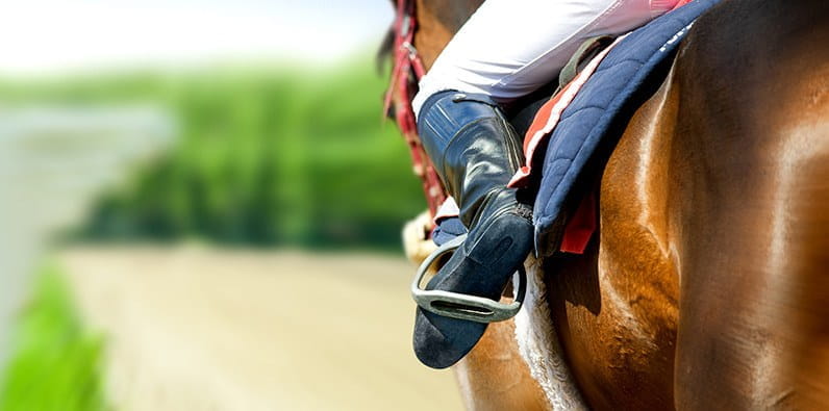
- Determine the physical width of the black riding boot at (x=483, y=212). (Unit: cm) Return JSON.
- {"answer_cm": 9.0}
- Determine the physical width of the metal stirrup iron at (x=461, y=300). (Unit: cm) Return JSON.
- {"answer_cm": 13.6}
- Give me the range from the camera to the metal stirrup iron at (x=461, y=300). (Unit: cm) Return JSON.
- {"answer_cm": 193.1}
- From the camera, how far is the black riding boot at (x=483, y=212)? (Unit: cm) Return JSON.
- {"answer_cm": 196.5}
